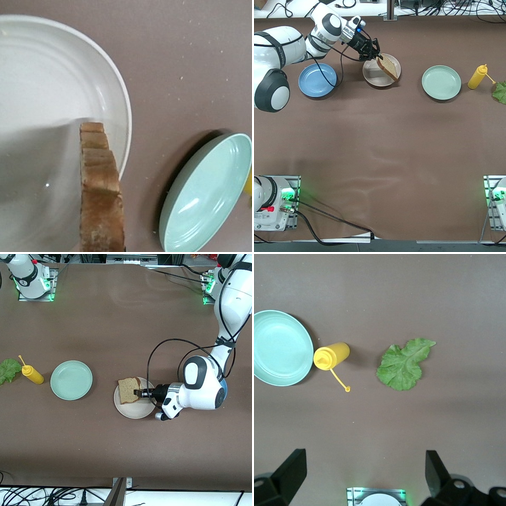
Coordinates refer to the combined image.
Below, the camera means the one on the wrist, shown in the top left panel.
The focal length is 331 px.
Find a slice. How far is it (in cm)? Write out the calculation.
Pixel: (101, 204)
Edges: (82, 201), (122, 201)
Size in the image = 122 - 82 = 40 px
Real size ≈ 1.6 cm
Depth = focal length × real size / size in the image = 331 × 1.6 / 40 = 13.2 cm
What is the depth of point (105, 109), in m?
0.25
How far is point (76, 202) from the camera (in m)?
0.27
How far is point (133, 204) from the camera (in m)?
0.37
